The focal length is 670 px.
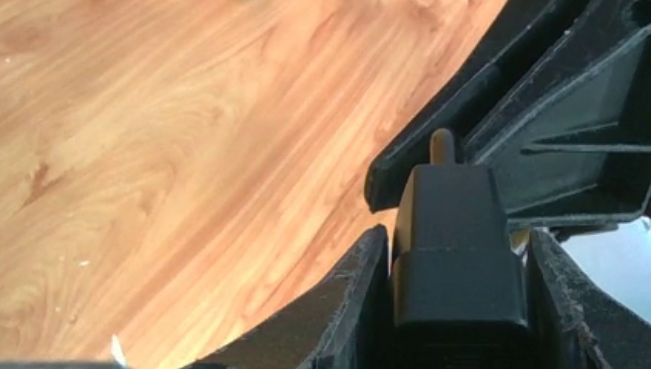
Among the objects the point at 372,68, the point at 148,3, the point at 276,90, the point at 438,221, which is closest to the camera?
the point at 438,221

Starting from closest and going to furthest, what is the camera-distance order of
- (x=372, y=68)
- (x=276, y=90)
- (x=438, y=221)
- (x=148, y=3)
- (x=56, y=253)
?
(x=438, y=221) < (x=56, y=253) < (x=148, y=3) < (x=276, y=90) < (x=372, y=68)

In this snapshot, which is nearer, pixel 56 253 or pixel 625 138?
pixel 625 138

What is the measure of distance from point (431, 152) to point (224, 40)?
316mm

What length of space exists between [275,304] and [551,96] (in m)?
0.298

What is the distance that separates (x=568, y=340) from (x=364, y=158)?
1.403 ft

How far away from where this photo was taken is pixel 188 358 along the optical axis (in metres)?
0.388

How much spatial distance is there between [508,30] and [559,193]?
51mm

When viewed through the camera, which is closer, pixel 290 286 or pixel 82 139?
pixel 82 139

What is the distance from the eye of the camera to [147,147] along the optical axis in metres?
0.400

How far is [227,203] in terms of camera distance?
426 millimetres

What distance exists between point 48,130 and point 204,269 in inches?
4.30

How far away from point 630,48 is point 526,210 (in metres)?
0.053

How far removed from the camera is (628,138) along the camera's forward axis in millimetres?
184

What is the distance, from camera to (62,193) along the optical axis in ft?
1.202

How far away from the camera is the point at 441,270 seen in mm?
109

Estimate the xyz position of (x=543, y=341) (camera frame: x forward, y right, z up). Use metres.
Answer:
(0.083, 0.028, -0.020)

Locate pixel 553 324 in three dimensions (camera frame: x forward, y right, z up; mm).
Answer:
(91, 32, -20)

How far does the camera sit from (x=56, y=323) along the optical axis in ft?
1.152

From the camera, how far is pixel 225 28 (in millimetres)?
453

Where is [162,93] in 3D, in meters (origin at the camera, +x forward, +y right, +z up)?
(0.413, -0.091, 0.053)

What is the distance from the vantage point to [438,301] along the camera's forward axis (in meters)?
0.099

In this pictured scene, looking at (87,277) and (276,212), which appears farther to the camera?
(276,212)
